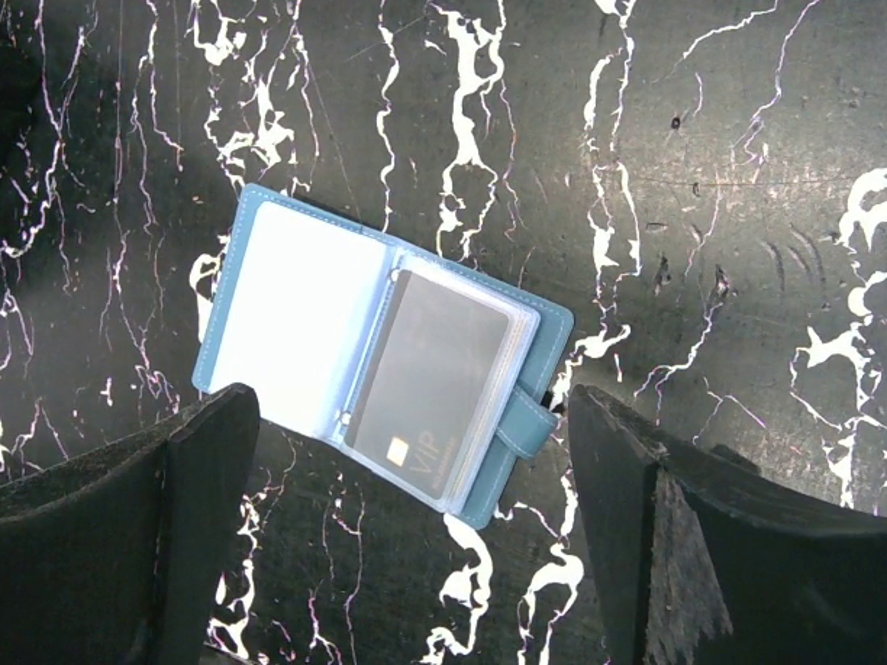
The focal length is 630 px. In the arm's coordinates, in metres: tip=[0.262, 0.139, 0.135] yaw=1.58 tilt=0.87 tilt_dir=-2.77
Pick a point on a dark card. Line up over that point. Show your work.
Dark card: pixel (442, 332)
Going straight down, the gripper lands at: (522, 348)
Error right in the image ≈ -0.033 m
Error up in the image ≈ 0.005 m
Image right, in the arm's axes = (cos(yaw), sin(yaw)) = (cos(1.58), sin(1.58)) = (-0.009, 1.000)
Image up, in the arm's axes = (-sin(yaw), cos(yaw)) = (-1.000, -0.009)
Move = error right × image right + error up × image up = -0.033 × (-0.009, 1.000) + 0.005 × (-1.000, -0.009) = (-0.005, -0.033) m
New position = tip + move = (0.262, 0.139) + (-0.005, -0.033) = (0.257, 0.106) m
Distance to move = √((-0.005)² + (-0.033)²) = 0.033 m
Already lined up (within 0.02 m)? 0.033 ≥ 0.02, so no
